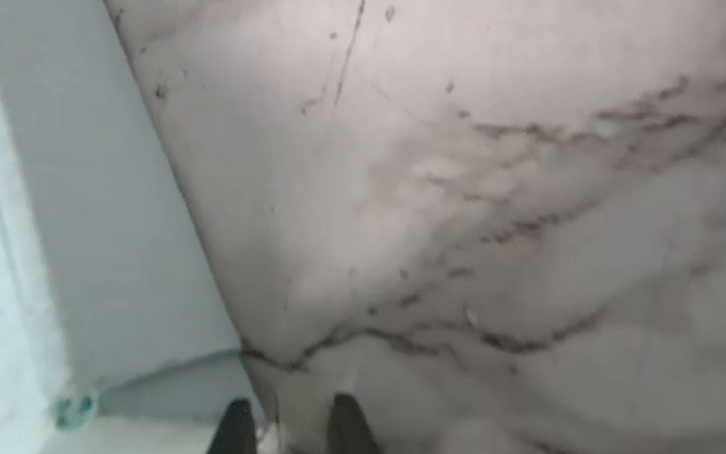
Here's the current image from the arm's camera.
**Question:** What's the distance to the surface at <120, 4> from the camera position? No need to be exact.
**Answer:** 5 in.

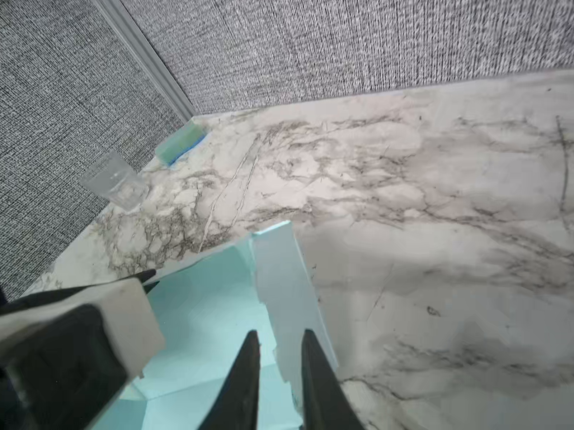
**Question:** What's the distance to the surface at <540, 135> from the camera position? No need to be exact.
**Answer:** 9 in.

